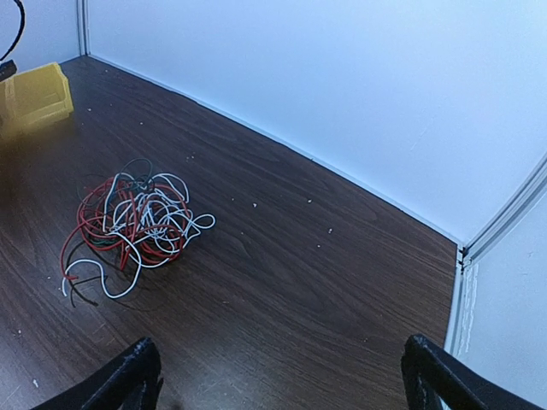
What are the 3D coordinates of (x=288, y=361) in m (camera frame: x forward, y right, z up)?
(0.270, 0.011, -0.164)

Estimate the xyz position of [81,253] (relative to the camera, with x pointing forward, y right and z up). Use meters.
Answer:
(0.294, -0.238, -0.061)

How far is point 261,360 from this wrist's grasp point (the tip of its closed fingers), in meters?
0.203

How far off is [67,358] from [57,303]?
6.5cm

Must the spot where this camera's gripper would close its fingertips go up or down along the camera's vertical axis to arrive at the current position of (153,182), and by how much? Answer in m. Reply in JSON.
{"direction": "up", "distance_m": 0.085}

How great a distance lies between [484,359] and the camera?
0.916 feet

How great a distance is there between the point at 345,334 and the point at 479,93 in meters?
0.383

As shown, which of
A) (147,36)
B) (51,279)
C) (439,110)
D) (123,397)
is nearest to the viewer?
(123,397)

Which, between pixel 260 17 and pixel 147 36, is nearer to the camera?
pixel 260 17

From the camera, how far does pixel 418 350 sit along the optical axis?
0.081 meters

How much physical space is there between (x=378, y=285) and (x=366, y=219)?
117 millimetres

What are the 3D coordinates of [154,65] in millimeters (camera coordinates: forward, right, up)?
(615, -304, 340)

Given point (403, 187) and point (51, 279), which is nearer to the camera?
point (51, 279)

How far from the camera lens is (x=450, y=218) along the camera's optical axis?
46.6 centimetres

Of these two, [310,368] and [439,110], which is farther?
[439,110]

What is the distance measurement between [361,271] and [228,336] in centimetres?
19.3

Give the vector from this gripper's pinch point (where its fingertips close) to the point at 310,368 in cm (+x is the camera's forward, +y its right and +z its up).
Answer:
(17.6, 3.3, -11.8)

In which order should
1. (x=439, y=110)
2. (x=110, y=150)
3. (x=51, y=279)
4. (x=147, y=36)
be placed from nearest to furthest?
(x=51, y=279) < (x=439, y=110) < (x=110, y=150) < (x=147, y=36)

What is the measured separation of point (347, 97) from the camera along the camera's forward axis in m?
0.450

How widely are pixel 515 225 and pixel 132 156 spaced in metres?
0.645

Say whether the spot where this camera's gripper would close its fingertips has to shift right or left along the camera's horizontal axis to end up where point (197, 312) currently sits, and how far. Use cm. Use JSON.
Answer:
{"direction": "left", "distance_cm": 8.7}

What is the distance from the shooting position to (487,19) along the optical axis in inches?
10.59

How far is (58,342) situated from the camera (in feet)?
0.710

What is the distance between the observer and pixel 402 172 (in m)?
0.472

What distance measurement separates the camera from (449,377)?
61 mm

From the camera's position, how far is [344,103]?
18.10 inches

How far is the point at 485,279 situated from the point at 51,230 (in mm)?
659
